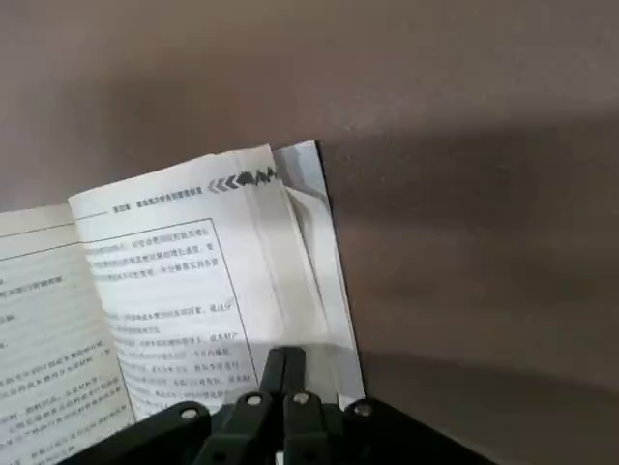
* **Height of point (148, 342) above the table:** 4 cm
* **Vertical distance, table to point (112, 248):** 4 cm
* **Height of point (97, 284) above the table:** 4 cm
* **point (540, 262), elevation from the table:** 0 cm
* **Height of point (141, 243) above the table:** 3 cm
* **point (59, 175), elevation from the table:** 0 cm
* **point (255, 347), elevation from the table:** 2 cm
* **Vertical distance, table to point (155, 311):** 3 cm
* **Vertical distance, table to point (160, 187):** 3 cm
